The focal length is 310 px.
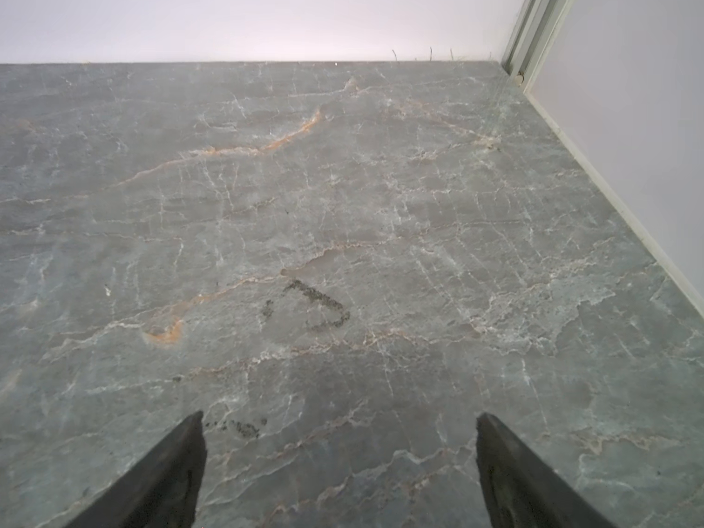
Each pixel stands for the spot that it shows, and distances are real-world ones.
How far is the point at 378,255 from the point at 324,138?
125 millimetres

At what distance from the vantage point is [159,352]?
16.0cm

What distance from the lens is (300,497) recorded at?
0.433 feet

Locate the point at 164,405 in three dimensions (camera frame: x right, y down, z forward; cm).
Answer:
(-8.9, 6.2, 14.7)

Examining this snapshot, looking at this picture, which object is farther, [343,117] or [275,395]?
[343,117]

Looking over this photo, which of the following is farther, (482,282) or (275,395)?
(482,282)

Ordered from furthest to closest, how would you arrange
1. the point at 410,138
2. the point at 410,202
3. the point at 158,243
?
the point at 410,138, the point at 410,202, the point at 158,243

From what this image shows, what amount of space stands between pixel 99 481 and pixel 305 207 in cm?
17.1

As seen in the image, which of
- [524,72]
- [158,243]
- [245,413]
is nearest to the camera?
[245,413]

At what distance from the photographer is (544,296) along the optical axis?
195 mm

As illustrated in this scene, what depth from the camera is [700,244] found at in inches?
8.35

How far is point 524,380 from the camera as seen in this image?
0.166 metres

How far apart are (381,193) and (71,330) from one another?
20.5 centimetres

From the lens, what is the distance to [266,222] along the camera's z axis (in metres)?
0.213

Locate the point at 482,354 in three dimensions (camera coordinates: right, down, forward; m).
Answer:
(0.069, 0.045, 0.172)

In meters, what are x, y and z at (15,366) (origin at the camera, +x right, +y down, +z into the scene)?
(-0.168, 0.048, 0.151)

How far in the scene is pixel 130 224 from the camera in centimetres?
20.4

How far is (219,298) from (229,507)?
94mm

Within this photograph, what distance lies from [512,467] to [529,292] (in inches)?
5.48

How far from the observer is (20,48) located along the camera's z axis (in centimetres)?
32.2

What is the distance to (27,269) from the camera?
0.181 metres

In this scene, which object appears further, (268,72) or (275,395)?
(268,72)

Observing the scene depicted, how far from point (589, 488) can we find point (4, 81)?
54.1 centimetres
